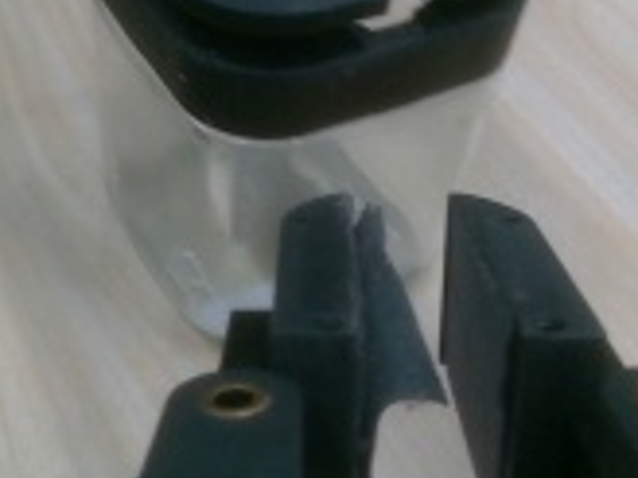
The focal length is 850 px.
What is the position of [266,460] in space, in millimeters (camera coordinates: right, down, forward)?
(-4, 16, 61)

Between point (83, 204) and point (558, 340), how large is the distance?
17.2 cm

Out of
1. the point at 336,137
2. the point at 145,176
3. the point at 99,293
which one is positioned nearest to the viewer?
the point at 336,137

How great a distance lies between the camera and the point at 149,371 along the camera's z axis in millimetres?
192

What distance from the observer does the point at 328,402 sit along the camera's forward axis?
0.237 ft

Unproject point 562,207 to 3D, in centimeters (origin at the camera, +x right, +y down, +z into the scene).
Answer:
(7.0, -0.9, 24.3)

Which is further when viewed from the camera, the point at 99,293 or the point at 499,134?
the point at 499,134

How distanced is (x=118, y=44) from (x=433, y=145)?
6.6 cm

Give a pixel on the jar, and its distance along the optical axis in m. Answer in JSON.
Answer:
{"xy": [297, 33], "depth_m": 0.134}

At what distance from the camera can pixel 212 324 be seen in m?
0.19

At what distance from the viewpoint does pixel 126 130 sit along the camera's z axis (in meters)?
0.18

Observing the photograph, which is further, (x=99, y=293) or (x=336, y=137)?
(x=99, y=293)

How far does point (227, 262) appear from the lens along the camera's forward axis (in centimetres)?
17.6

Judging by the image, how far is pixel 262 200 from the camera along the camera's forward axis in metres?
0.16

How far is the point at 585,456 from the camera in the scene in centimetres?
7.2

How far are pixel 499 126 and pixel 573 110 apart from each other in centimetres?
2.9

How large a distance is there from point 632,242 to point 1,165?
0.17 metres

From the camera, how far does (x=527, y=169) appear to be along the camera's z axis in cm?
25.2
